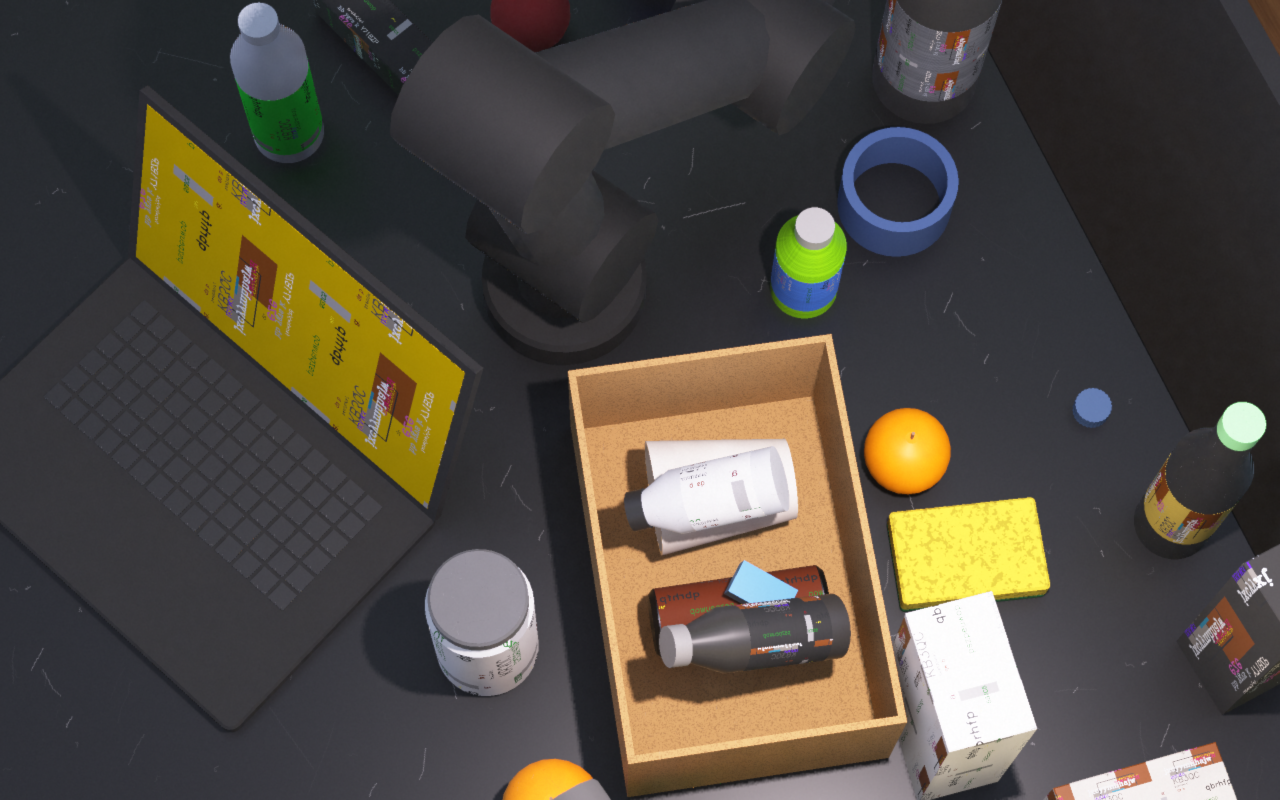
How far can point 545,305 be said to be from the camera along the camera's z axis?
189.2cm

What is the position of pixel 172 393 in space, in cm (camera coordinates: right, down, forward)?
(-37.0, -0.5, 190.8)

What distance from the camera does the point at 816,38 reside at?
5.717 ft

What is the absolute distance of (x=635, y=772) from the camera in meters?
1.730

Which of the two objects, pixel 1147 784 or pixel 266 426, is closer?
pixel 1147 784

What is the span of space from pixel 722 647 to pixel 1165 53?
663mm

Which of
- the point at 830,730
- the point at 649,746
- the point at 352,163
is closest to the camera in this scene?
the point at 830,730

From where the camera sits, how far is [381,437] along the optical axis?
6.065 ft

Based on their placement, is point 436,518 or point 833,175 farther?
point 833,175

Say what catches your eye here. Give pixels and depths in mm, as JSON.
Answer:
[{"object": "box", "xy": [959, 697], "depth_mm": 1656}]

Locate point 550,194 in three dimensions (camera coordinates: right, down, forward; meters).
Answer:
(-0.058, -0.134, 1.570)

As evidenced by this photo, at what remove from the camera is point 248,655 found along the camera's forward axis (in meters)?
1.834

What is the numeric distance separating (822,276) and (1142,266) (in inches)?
19.16

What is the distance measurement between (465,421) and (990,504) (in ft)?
1.371

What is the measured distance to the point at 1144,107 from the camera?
2090 mm

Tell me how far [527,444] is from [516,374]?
0.197 feet

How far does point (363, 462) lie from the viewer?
1889mm

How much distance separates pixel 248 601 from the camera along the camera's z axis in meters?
1.849
